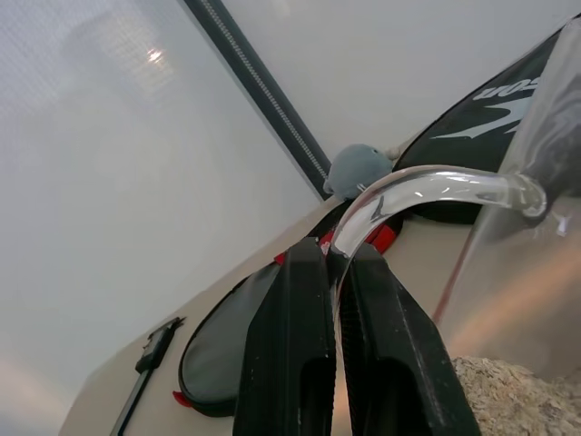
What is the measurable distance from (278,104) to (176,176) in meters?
0.252

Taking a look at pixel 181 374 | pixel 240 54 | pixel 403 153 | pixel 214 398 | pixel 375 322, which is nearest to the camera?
pixel 375 322

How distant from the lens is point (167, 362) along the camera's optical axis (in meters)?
0.439

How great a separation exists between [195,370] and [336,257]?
1.045 ft

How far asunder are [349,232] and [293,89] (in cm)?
69.0

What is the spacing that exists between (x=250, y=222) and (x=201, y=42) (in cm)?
37.0

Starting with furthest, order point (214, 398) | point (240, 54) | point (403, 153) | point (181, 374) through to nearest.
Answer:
point (240, 54), point (403, 153), point (181, 374), point (214, 398)

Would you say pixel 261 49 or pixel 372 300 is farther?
pixel 261 49

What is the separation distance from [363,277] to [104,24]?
0.756 metres

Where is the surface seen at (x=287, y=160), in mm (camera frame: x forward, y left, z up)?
(767, 5, 127)

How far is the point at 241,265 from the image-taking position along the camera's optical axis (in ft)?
1.807

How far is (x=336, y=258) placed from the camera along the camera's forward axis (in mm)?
79

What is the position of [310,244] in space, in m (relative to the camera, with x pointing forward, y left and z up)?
(0.083, -0.005, -0.006)

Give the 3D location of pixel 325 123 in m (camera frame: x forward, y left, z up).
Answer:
(0.738, -0.074, 0.197)

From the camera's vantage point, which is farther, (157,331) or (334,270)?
(157,331)

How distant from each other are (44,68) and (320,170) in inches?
21.27

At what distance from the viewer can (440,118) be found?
46.6 centimetres

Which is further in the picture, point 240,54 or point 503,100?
point 240,54

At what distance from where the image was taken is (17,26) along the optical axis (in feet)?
1.983

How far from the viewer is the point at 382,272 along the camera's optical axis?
0.243ft

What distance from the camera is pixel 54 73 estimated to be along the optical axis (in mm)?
632

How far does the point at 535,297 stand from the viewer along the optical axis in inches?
6.04

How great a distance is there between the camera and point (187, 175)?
0.730 metres
